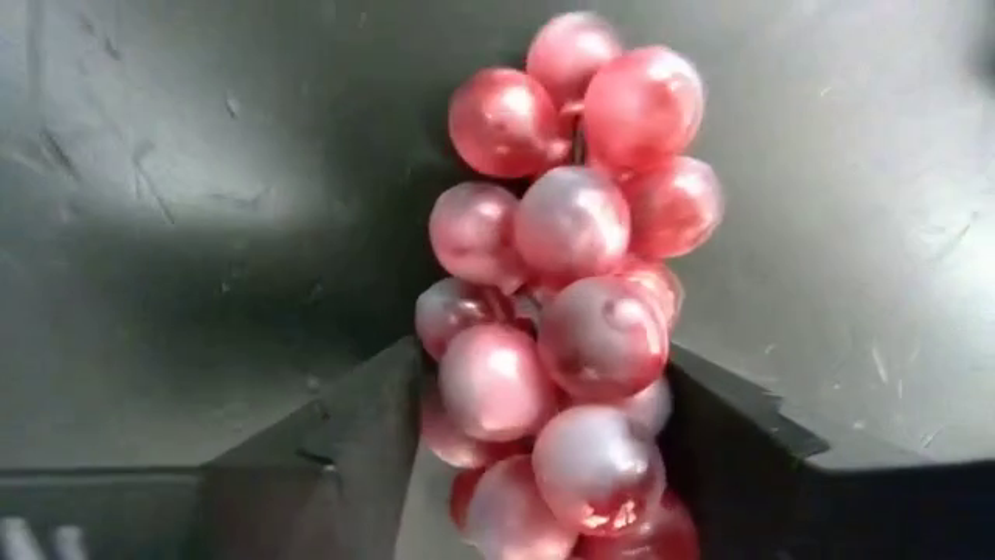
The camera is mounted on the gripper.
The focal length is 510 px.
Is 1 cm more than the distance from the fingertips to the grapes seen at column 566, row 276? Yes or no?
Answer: no
